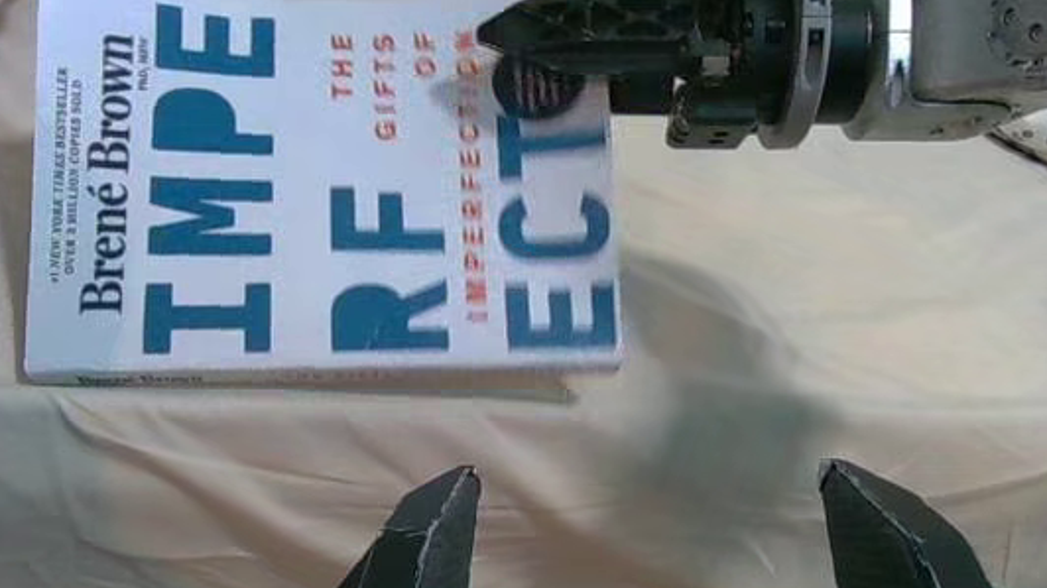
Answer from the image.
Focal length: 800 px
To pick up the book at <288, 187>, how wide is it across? Just about 19.2cm.
